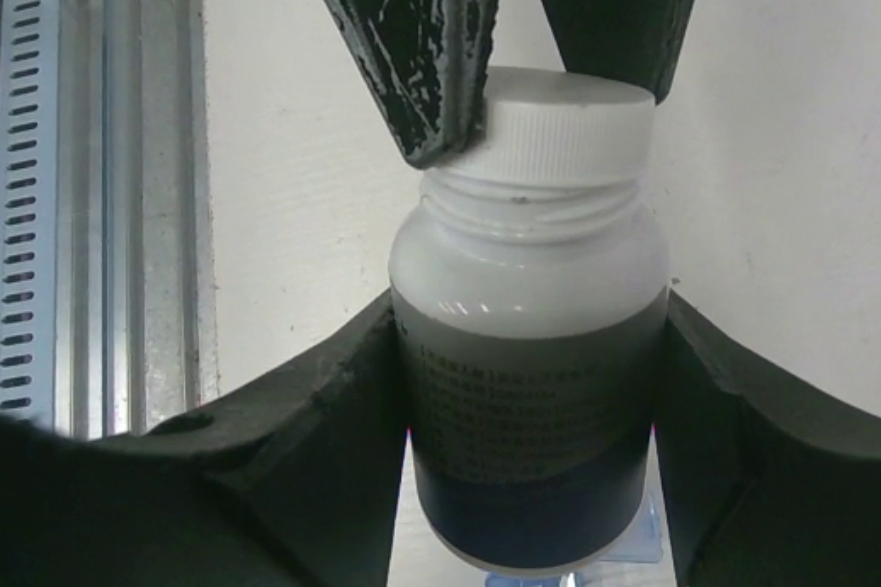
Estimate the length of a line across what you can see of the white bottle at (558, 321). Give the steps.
Real size ≈ 4.6 cm
Opposite edges: (397, 321), (664, 321)
Apparent size = 664 − 397 = 267 px
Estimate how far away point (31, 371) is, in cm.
34.0
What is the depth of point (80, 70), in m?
0.377
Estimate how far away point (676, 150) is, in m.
0.331
